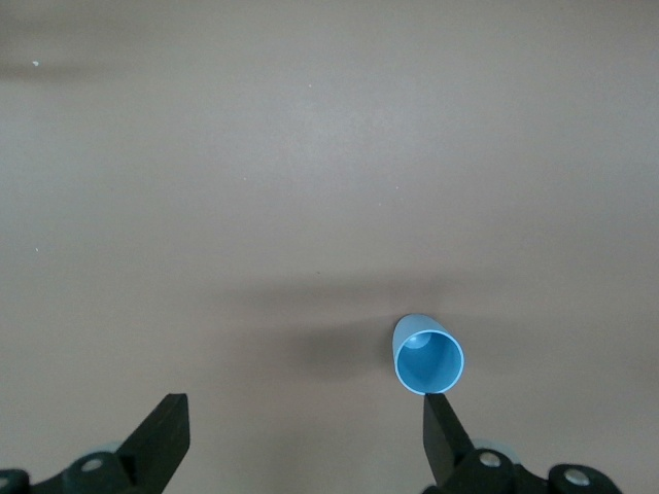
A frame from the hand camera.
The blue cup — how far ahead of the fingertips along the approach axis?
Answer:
approximately 0.355 m
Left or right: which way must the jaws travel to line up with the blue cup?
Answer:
right
